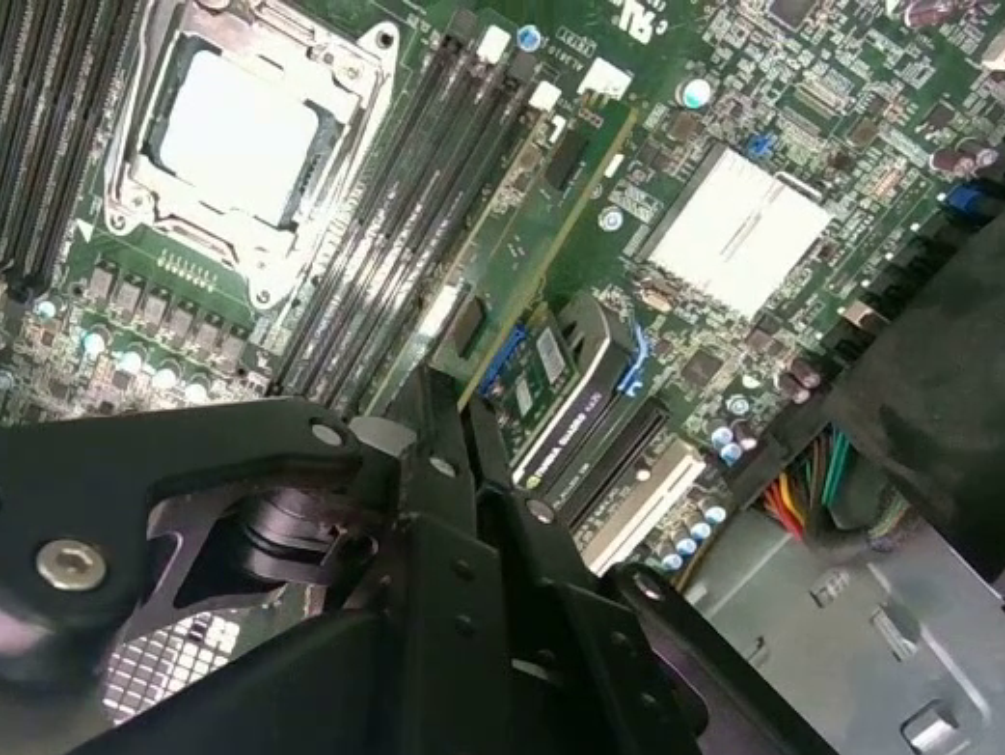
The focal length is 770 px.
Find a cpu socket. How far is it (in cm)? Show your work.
Location: (253, 111)
Opposite edges: (121, 111), (356, 174)
Span in pixels = √((356 - 121)² + (174 - 111)²) = 243 px
Actual span ≈ 7.9 cm
Distance = focal length · actual span / span in pixels = 770 · 7.9 / 243 = 25.0 cm
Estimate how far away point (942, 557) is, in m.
0.222
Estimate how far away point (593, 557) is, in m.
0.318
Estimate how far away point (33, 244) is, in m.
0.274
